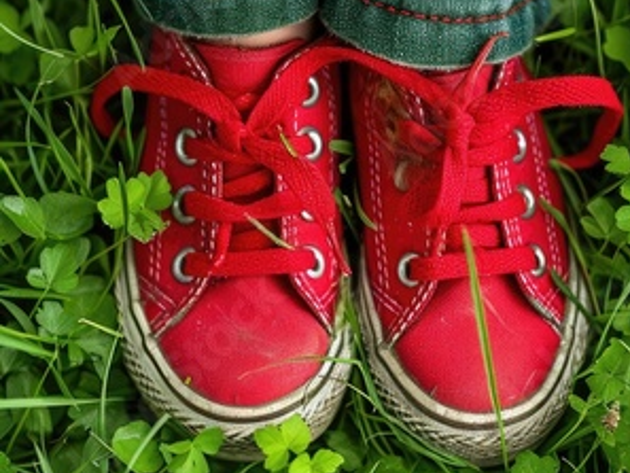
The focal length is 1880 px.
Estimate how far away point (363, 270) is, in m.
0.628
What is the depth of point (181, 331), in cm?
60.9
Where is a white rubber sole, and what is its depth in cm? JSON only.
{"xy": [219, 414], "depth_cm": 60.5}
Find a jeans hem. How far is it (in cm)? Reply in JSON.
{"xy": [431, 28], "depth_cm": 57.4}
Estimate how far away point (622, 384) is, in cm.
60.4
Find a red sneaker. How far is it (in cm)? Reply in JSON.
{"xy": [463, 213], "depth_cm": 60.2}
